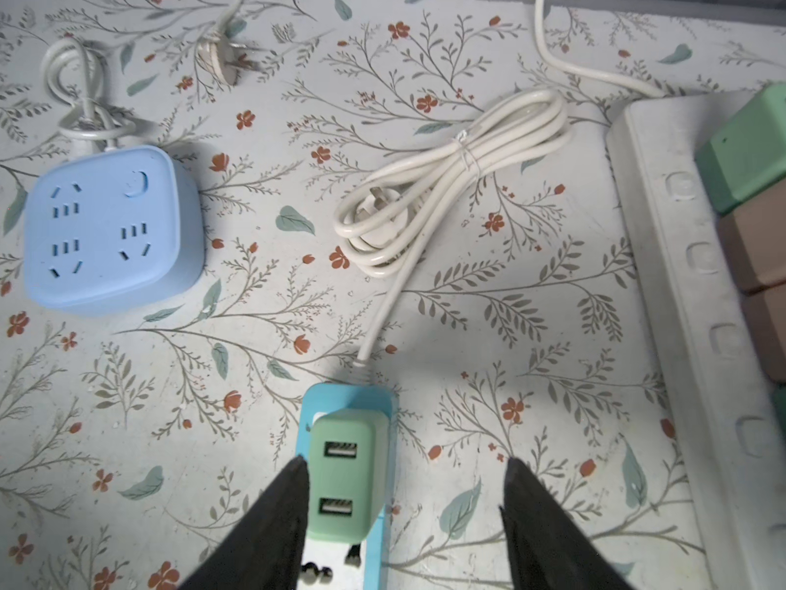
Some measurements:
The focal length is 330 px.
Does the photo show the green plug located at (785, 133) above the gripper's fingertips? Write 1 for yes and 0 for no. 1
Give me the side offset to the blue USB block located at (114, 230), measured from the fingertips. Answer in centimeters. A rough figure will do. left by 18 cm
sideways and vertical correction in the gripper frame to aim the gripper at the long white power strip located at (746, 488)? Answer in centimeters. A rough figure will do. right by 16 cm, down by 6 cm
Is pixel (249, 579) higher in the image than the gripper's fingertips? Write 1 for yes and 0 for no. 0
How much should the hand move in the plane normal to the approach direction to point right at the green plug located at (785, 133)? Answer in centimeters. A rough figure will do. right by 17 cm, up by 8 cm
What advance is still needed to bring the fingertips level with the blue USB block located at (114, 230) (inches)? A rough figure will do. 6 in
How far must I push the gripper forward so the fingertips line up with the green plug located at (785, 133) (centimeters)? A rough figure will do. 10 cm
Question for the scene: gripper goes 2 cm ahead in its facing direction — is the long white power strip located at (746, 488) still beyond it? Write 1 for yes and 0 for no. 1
